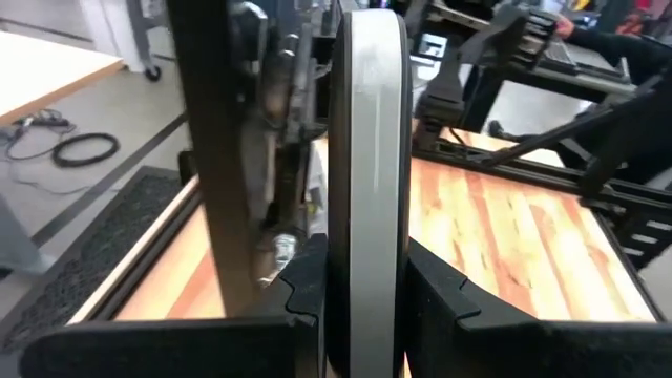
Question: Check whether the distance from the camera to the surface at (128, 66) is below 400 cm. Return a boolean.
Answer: true

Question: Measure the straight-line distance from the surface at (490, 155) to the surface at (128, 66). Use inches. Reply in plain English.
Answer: As the crow flies, the surface at (490, 155) to the surface at (128, 66) is 111.0 in.

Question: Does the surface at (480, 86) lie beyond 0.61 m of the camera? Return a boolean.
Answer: true

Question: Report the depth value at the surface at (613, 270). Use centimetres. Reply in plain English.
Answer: The surface at (613, 270) lies at roughly 58.3 cm from the camera.

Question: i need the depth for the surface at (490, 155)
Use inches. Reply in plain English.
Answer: Looking through the camera, the surface at (490, 155) is about 29.6 in away.

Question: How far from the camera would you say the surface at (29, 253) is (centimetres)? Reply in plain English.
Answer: From the lens, the surface at (29, 253) is about 121.0 cm away.

